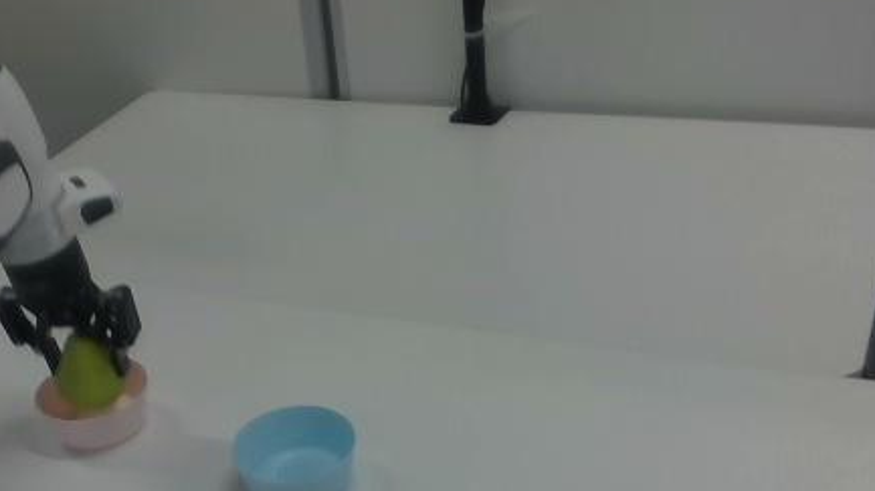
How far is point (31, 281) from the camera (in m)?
1.150
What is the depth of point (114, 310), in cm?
118.7
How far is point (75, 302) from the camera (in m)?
1.193
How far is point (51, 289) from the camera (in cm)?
115.7
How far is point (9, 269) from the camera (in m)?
1.149
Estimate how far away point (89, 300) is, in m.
1.188
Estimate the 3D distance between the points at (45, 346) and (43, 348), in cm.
0.4
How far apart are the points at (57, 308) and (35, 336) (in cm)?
5.4
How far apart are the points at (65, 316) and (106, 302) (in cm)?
4.3
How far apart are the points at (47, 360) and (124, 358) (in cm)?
8.5
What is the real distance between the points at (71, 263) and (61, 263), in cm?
1.3
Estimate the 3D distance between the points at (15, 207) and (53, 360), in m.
0.268
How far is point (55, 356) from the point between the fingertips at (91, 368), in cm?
4.0
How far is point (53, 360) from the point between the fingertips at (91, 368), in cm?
4.0
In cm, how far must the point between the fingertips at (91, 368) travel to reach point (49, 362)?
4.4
